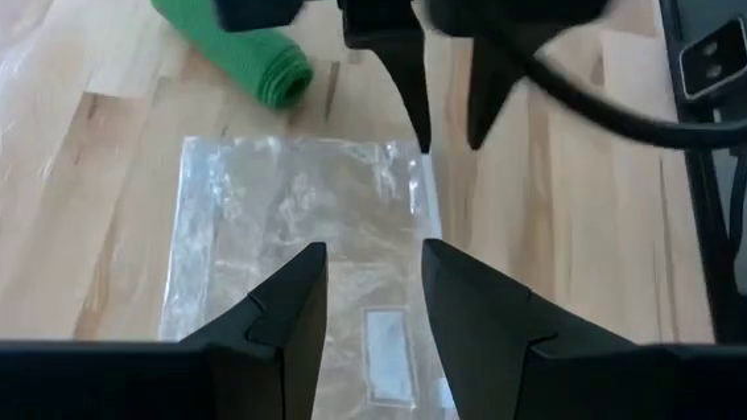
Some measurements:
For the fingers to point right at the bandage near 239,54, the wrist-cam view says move up.
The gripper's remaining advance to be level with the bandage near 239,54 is 169 mm.
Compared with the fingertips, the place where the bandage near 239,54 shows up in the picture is higher.
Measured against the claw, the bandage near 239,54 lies left.
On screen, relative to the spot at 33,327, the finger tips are higher.
